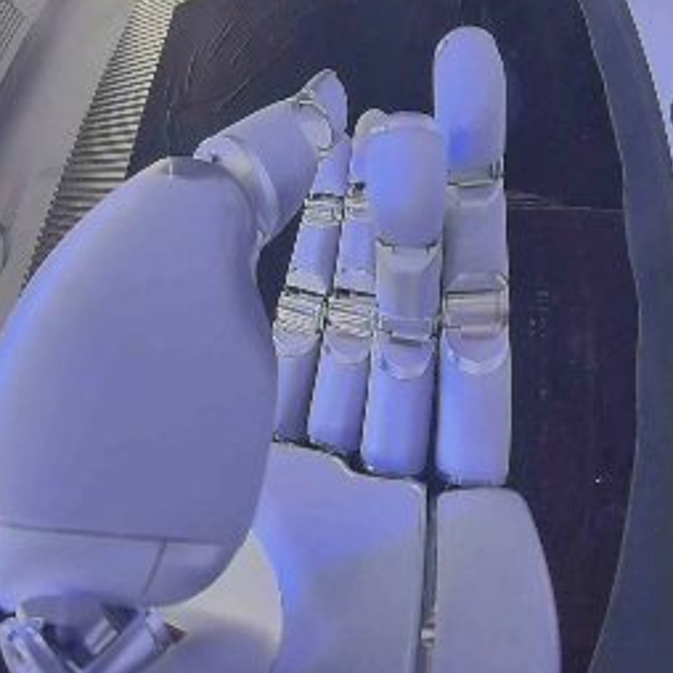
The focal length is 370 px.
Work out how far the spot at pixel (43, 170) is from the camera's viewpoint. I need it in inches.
52 inches
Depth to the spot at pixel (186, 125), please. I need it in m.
0.96 meters
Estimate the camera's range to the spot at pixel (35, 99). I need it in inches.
48 inches
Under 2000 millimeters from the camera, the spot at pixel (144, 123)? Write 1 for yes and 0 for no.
1
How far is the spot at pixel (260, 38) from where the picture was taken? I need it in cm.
92 centimeters
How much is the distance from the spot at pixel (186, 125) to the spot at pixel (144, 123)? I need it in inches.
9 inches
